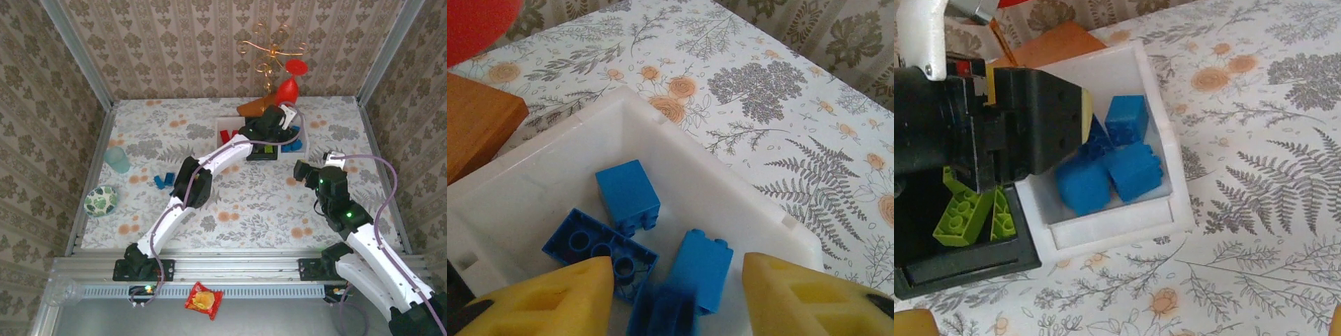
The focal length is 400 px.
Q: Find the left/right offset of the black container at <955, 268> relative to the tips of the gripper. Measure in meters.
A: left by 0.136
